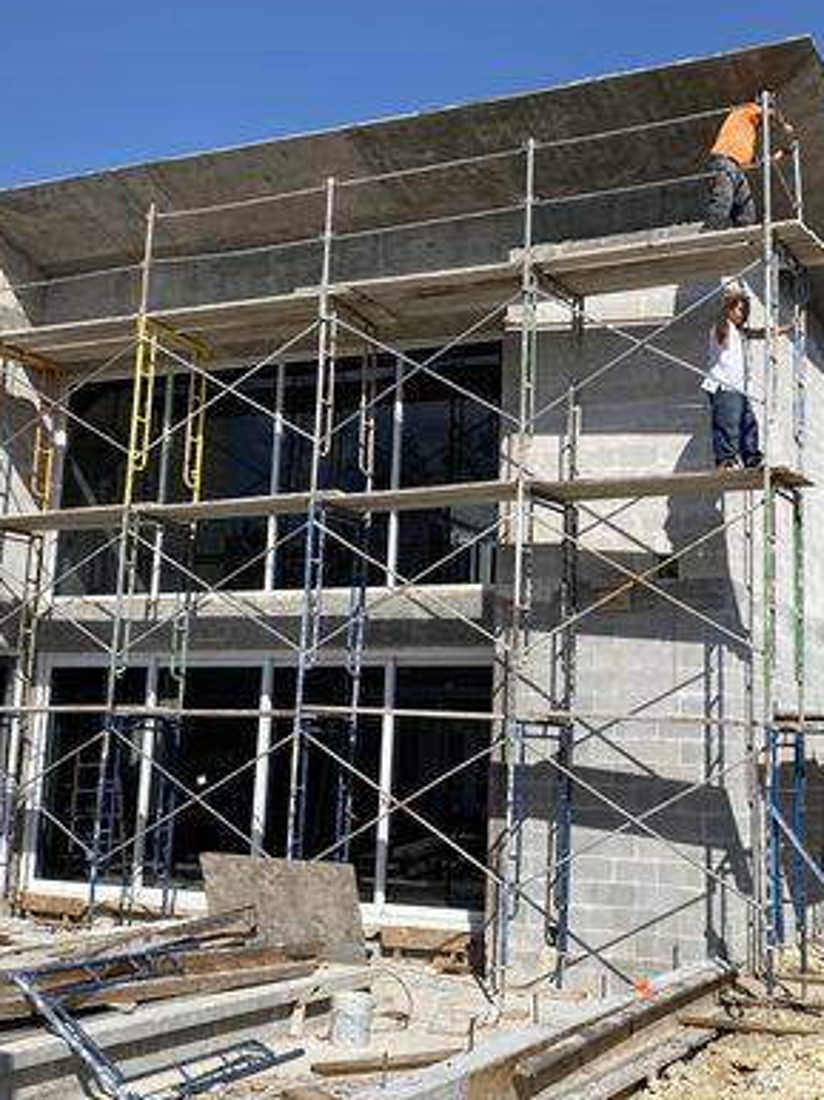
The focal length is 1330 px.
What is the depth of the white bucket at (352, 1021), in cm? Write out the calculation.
Endpoints: (352, 990), (352, 1046)
Actual span ≈ 36.8 cm
Span in pixels = 1046 - 990 = 56 px
Depth = focal length × actual span / span in pixels = 1330 × 36.8 / 56 = 874.0 cm
